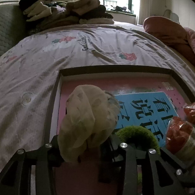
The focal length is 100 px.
Tell which is farther away: the point at (x=23, y=101) or the bed at (x=72, y=56).
Answer: bed at (x=72, y=56)
Report the depth value at the point at (x=69, y=161). Answer in inches.
Answer: 2.6
What depth would a depth sensor at the camera report for the point at (x=30, y=129)? Answer in inches.
Answer: 4.9
How far does the camera sit from the point at (x=23, y=151)? Answer in inches.
Answer: 2.2
In terms of depth, which comes first from the camera: the point at (x=8, y=104) or the point at (x=110, y=62)?
Answer: point at (x=8, y=104)
